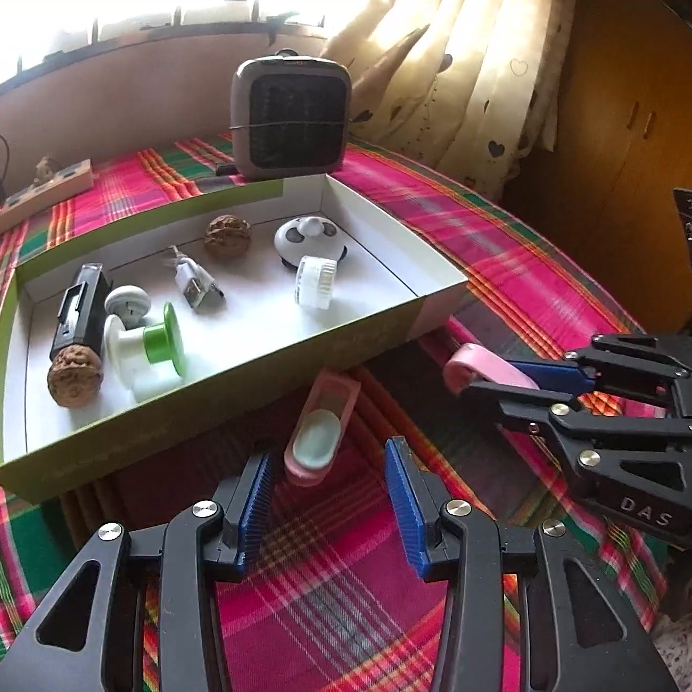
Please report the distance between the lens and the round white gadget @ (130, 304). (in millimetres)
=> 142 millimetres
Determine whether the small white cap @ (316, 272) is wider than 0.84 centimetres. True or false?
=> true
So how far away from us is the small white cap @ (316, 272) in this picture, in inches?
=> 6.3 inches
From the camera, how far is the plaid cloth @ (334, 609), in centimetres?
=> 9.3 centimetres
